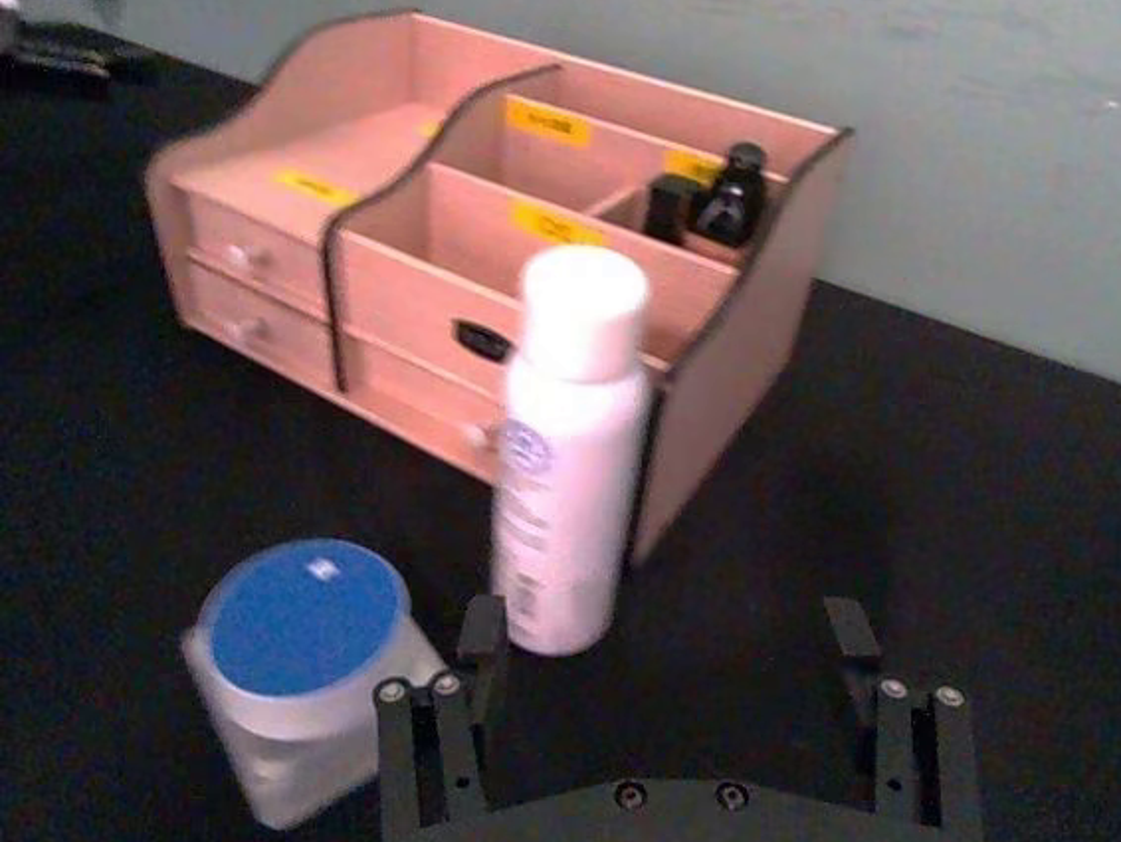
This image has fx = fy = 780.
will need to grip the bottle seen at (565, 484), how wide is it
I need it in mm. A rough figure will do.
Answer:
44 millimetres
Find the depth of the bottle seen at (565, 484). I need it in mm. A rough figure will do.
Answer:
231 millimetres
